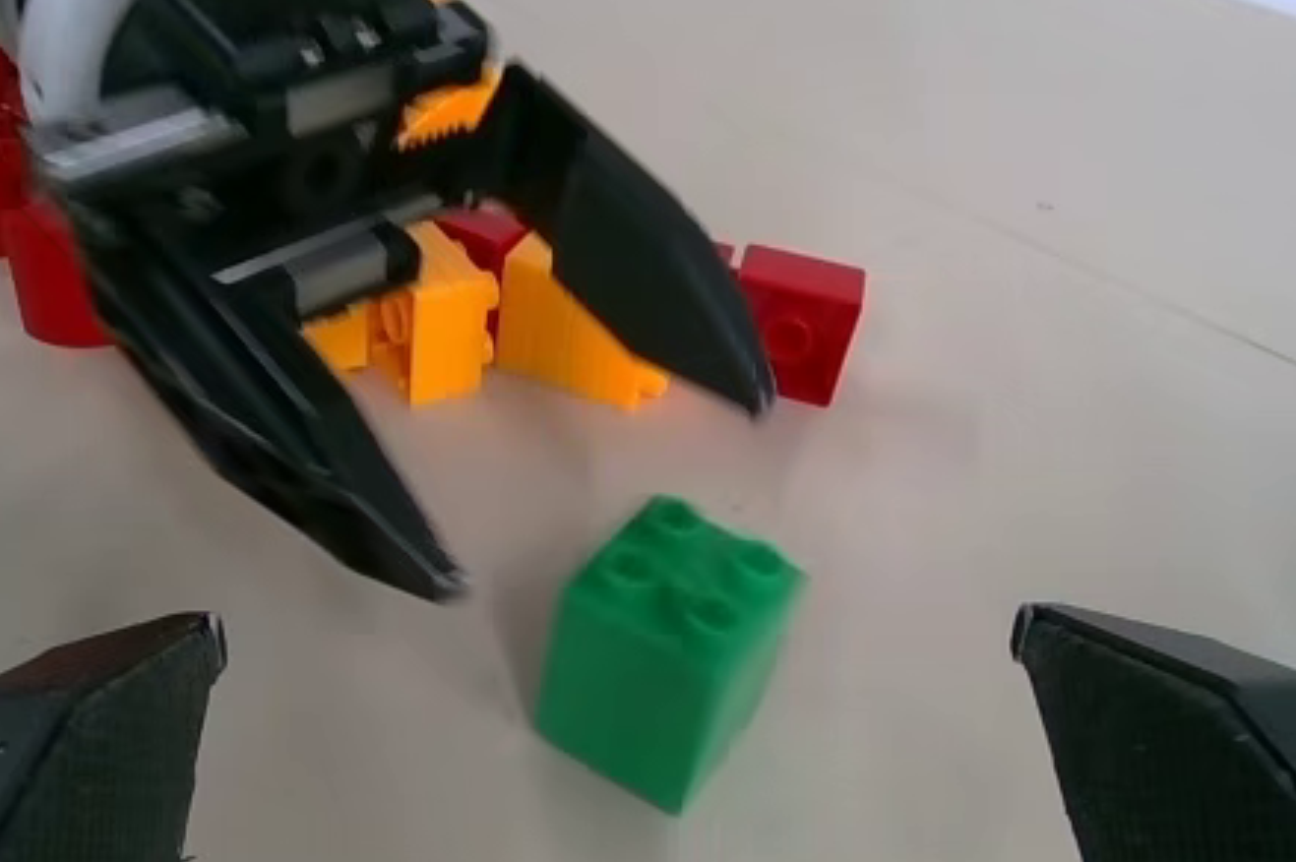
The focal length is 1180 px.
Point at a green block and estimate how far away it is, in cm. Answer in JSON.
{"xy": [665, 650], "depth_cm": 18.2}
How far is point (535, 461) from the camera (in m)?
0.262
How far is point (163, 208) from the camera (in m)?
0.171
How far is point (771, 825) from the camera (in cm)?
20.0
